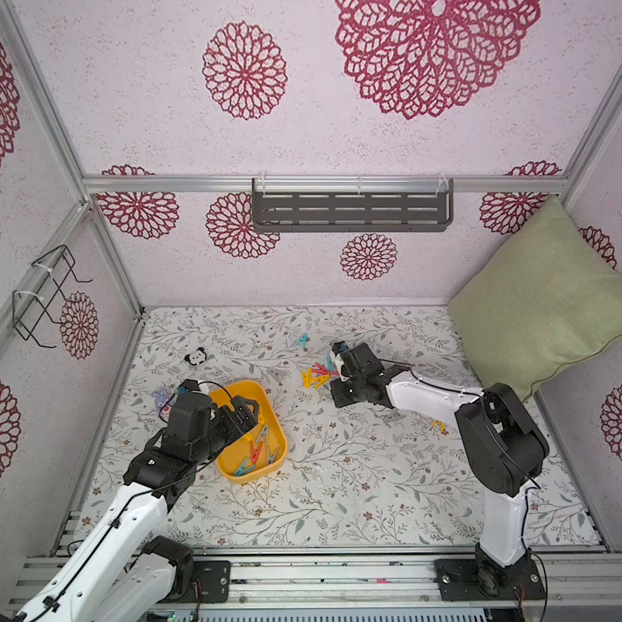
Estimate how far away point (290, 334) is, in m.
1.177
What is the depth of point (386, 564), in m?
0.786
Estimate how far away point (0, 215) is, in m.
0.718
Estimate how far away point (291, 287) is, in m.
1.230
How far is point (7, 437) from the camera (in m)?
0.741
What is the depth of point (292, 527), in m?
0.826
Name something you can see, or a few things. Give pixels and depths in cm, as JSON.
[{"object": "green pillow", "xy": [549, 298], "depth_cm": 86.5}, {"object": "black white plush toy", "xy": [195, 357], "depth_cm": 109.0}]
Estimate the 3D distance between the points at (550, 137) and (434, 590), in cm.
102.0
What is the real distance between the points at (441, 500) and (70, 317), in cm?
97.0
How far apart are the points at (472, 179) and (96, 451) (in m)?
1.152
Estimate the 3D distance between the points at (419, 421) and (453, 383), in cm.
16.6
